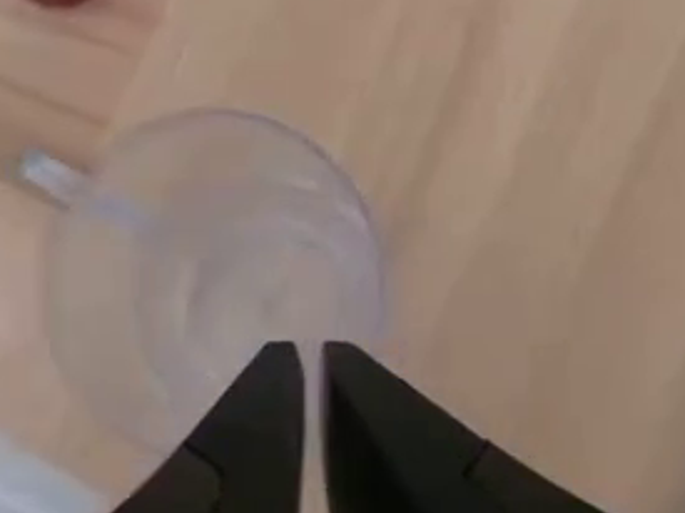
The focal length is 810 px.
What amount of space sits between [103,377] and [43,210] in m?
0.196

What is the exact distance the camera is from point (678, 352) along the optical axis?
237mm

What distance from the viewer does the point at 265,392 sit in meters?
0.088

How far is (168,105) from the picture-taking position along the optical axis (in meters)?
0.256

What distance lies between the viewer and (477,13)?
254 millimetres

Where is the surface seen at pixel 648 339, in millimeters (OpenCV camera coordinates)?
(85, 23, 238)

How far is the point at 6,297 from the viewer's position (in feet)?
1.340

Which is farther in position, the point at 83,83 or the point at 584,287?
the point at 83,83

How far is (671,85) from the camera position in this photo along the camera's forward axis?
0.811ft

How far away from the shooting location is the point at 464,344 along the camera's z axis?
24.2cm

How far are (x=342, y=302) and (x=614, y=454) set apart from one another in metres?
0.086

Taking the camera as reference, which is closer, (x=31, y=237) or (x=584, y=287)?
(x=584, y=287)

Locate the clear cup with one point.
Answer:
(212, 267)

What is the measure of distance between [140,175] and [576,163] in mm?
134

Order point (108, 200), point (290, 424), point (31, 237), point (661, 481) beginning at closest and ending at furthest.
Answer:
point (290, 424) → point (661, 481) → point (108, 200) → point (31, 237)

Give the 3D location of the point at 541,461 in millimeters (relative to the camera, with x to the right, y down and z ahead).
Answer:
(55, 58, 236)

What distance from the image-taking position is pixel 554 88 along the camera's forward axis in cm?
25.0

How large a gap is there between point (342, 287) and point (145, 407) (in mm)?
71
